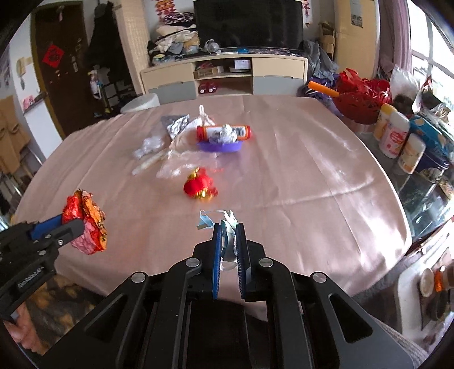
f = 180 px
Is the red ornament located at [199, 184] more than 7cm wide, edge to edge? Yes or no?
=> No.
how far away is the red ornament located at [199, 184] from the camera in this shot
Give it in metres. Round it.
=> That's 0.22m.
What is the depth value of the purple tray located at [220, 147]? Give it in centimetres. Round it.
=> Roughly 25cm from the viewpoint.
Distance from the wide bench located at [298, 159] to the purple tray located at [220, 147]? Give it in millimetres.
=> Roughly 131mm in a straight line.
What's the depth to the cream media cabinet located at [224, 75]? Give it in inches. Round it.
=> About 52in.
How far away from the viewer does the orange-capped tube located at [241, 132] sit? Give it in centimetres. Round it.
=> About 30cm.
